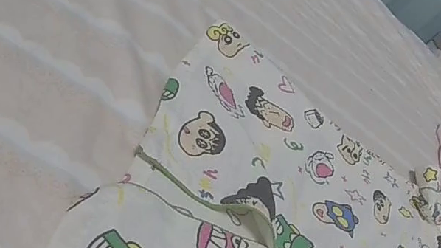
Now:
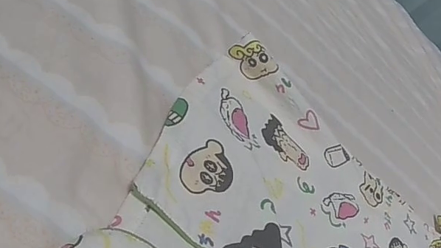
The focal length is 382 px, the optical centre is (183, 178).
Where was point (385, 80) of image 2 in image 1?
[363, 62]
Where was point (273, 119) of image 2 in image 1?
[254, 90]
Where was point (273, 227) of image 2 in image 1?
[265, 181]
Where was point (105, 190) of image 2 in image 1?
[115, 153]
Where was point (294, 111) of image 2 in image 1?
[272, 78]
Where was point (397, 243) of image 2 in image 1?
[379, 195]
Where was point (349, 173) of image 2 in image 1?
[327, 134]
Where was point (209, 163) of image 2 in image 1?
[203, 131]
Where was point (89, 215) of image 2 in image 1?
[103, 174]
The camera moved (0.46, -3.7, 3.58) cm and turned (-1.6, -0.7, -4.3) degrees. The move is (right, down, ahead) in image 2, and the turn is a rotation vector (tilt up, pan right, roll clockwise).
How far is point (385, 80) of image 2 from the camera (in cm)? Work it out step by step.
Same point in image 1: (363, 62)
Lens distortion: too large to triangulate
Depth by eye ~ 63.2 cm
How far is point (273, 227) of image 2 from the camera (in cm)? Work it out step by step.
Same point in image 1: (265, 181)
Lens distortion: small
Corrected for the turn = (265, 181) rotated by (1.6, 0.7, 4.3) degrees = (270, 177)
Disparity in y = 177 - 227 = -50 px
Pixels from centre = 177 - 178 = -1 px
Depth = (focal length * move down - pixels from centre * move ahead) / disparity = (382 * (-3.7) - (-1) * 3.58) / (-50) = (-1413.4 - (-3.58)) / (-50) = -1409.82 / (-50) = 28.2 cm
